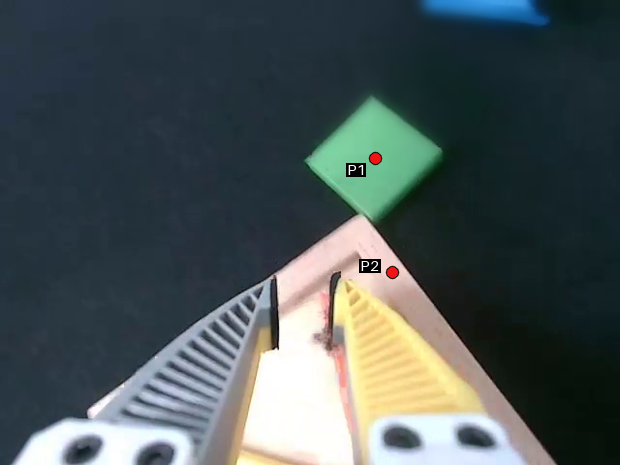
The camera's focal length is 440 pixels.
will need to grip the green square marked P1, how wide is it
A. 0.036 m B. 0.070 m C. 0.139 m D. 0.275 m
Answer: A.
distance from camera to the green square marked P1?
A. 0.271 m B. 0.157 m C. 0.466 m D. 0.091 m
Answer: B.
